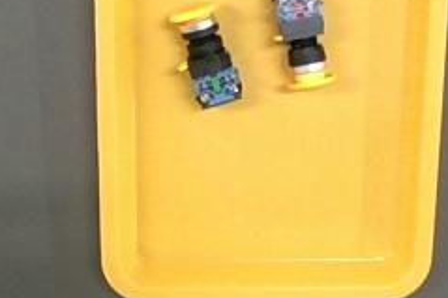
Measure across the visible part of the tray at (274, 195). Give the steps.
Physical size ≈ 26.4 cm
Edge pixels: (98, 89), (441, 89)
Size in pixels = 441 - 98 = 343 px
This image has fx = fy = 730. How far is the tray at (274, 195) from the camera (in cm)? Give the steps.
Depth = focal length * physical size / size in pixels = 730 * 26.4 / 343 = 56.2 cm
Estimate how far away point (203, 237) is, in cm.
60.4
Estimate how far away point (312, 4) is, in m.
0.542
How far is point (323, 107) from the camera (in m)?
0.587
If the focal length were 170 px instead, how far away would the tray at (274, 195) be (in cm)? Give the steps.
Depth = focal length * physical size / size in pixels = 170 * 26.4 / 343 = 13.1 cm
